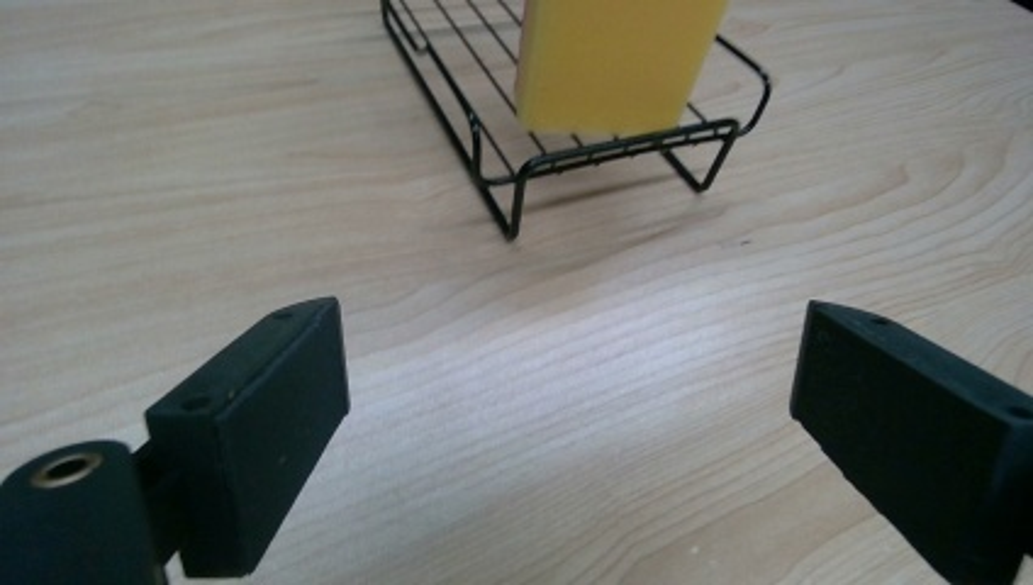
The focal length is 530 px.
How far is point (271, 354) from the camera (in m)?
0.07
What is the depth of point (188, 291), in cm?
19.7
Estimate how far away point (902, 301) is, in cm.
24.1
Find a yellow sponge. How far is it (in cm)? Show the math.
Pixel: (612, 52)
Edges: (520, 67), (700, 67)
Span in the image = 700 - 520 = 180 px
Real span ≈ 7.1 cm
Depth = focal length · real span / span in the image = 530 · 7.1 / 180 = 20.9 cm
